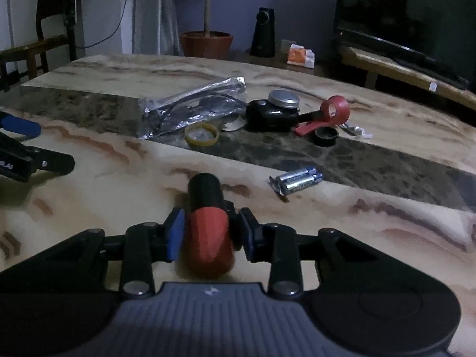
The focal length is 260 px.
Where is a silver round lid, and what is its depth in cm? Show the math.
Pixel: (284, 99)
Edges: (268, 94), (299, 102)
Size in the image = √((299 − 268)² + (102 − 94)²) = 32 px
Real size ≈ 3.8 cm
Distance = focal length × real size / size in the image = 260 × 3.8 / 32 = 30.9 cm
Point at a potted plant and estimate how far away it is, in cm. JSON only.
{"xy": [206, 43], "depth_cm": 103.7}
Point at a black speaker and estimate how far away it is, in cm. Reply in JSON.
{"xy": [263, 46], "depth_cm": 116.0}
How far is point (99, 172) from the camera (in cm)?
22.6
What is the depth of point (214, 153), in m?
0.261
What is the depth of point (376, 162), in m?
0.253
